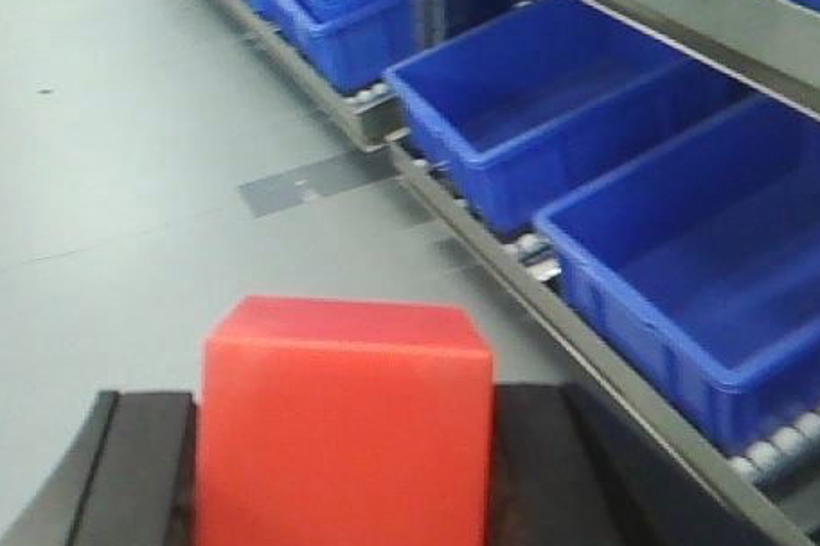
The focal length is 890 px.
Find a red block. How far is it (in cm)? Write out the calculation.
Pixel: (344, 417)
Edges: (198, 453), (485, 473)
Size in pixels = sqrt((485 - 198)^2 + (473 - 453)^2) = 288 px
Actual size ≈ 3.4 cm
Depth = focal length * actual size / size in pixels = 890 * 3.4 / 288 = 10.5 cm
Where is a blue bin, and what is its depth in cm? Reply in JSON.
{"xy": [739, 259], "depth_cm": 120.4}
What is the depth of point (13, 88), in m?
2.359
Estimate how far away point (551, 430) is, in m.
0.105
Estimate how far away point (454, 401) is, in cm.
10.3
